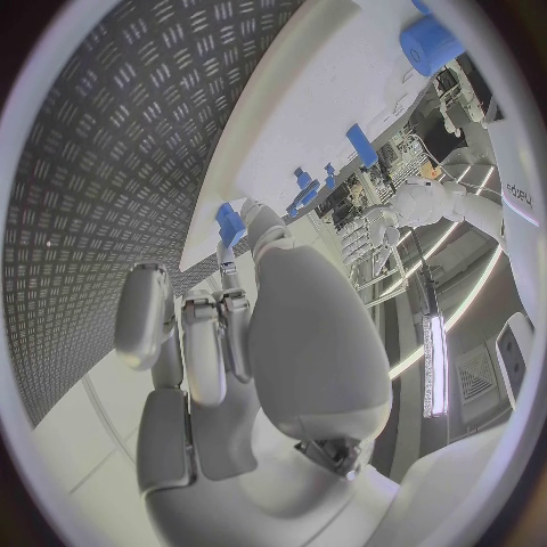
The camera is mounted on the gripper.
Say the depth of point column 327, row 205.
Maybe 1.949 m.
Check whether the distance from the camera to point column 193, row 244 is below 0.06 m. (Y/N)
N
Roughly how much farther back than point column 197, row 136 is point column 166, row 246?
Something like 0.057 m.
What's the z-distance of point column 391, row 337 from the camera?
I'd say 2.044 m.
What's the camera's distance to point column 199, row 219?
Maybe 0.115 m.
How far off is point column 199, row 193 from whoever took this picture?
About 0.096 m from the camera.
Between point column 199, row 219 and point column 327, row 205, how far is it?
2.154 m or so.
